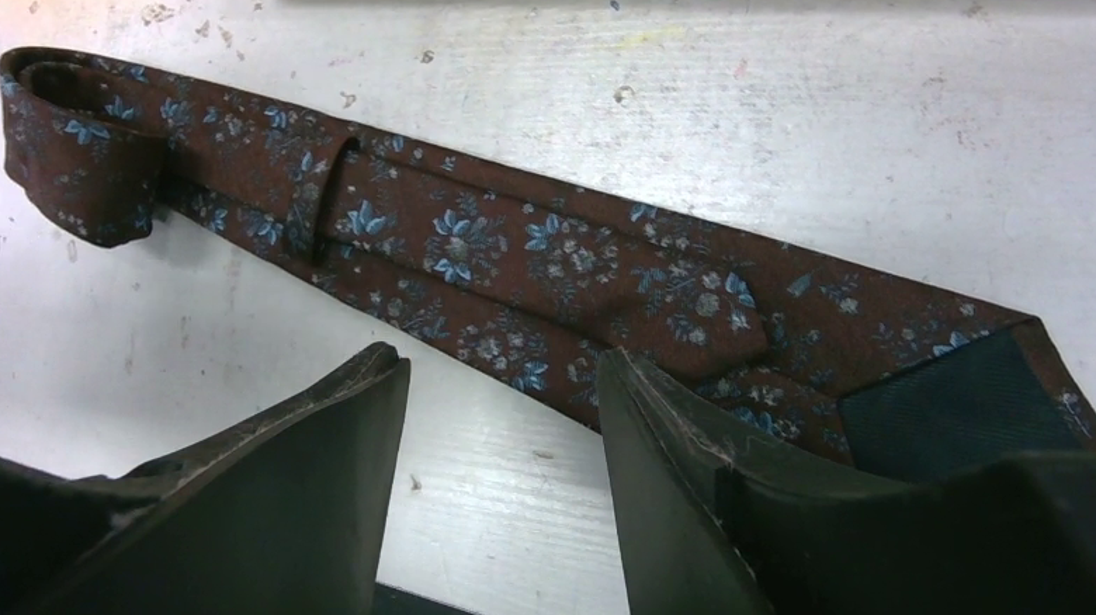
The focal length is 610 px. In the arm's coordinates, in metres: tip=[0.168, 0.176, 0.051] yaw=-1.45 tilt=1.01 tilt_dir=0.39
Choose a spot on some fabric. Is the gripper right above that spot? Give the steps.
Fabric: pixel (530, 271)
Spot straight below the gripper: (556, 351)
Gap right in the image ≈ -0.007 m
Gap up in the image ≈ 0.025 m
Image right, in the arm's axes = (cos(yaw), sin(yaw)) = (cos(-1.45), sin(-1.45)) = (0.121, -0.993)
Image up, in the arm's axes = (-sin(yaw), cos(yaw)) = (0.993, 0.121)
Move = gap right × image right + gap up × image up = -0.007 × (0.121, -0.993) + 0.025 × (0.993, 0.121) = (0.024, 0.010) m
Target = tip + move = (0.168, 0.176) + (0.024, 0.010) = (0.192, 0.186) m
Length of the move = √(0.024² + 0.010²) = 0.026 m
Lined up (within 0.02 m)? 0.026 ≥ 0.02, so no
